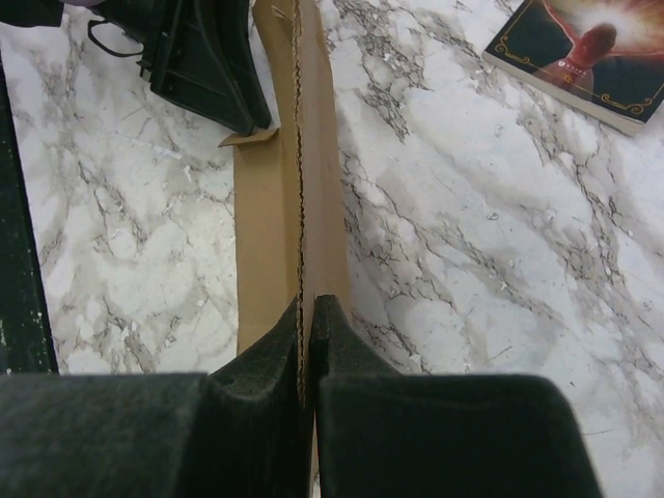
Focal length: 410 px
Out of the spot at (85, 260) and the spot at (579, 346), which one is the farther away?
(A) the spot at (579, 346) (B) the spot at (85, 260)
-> B
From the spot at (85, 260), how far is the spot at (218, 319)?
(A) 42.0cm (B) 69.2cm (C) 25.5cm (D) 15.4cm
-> D
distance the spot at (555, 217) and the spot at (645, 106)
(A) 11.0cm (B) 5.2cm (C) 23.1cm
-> A
